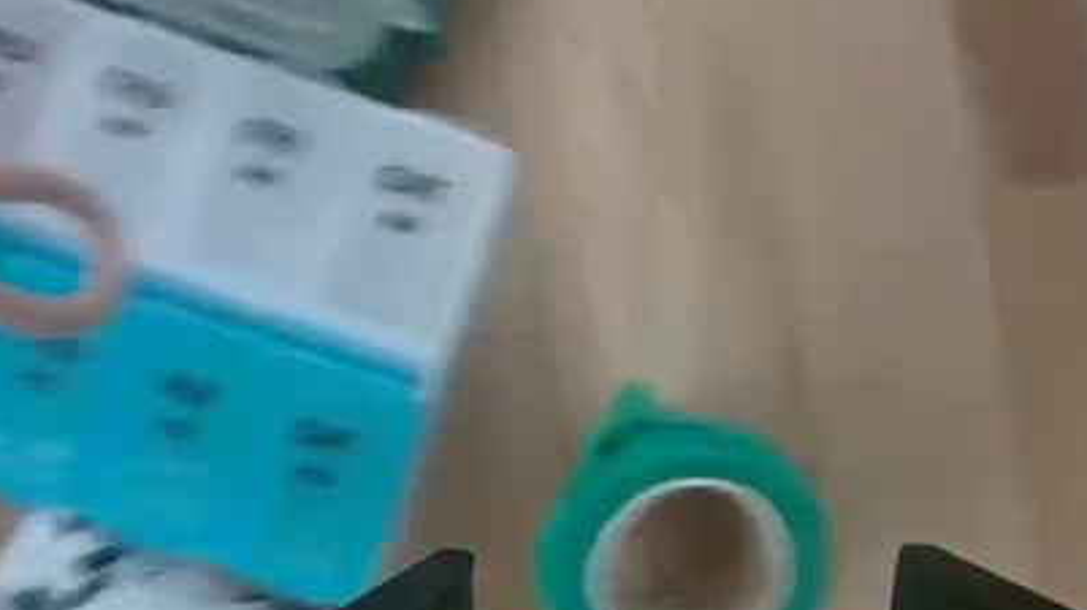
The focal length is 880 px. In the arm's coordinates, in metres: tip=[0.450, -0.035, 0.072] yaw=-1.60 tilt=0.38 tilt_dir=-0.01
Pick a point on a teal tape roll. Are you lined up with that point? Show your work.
Teal tape roll: pixel (679, 565)
Where the gripper would land: (651, 521)
Error right in the image ≈ 0.006 m
Error up in the image ≈ -0.010 m
Image right, in the arm's axes = (cos(yaw), sin(yaw)) = (cos(-1.60), sin(-1.60)) = (-0.029, -1.000)
Image up, in the arm's axes = (-sin(yaw), cos(yaw)) = (1.000, -0.029)
Move = error right * image right + error up * image up = 0.006 * (-0.029, -1.000) + (-0.010) * (1.000, -0.029) = (-0.010, -0.006) m
New position = tip + move = (0.450, -0.035) + (-0.010, -0.006) = (0.440, -0.041) m
Length of the move = sqrt((-0.010)^2 + (-0.006)^2) = 0.012 m
Lined up (within 0.02 m)? 0.012 < 0.02, so yes
